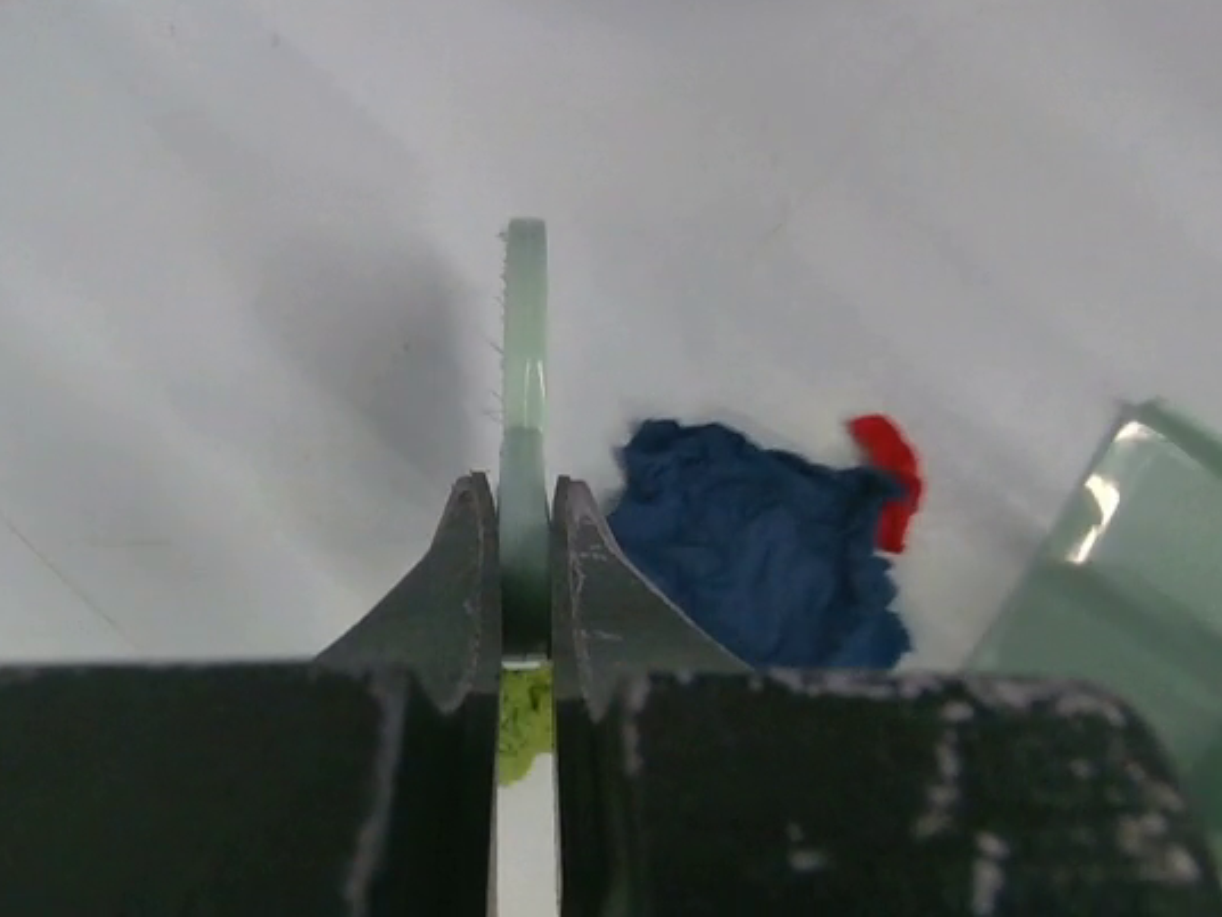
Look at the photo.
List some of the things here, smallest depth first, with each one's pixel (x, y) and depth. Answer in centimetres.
- dark blue cloth: [771, 553]; 34.3 cm
- red object: [878, 436]; 34.9 cm

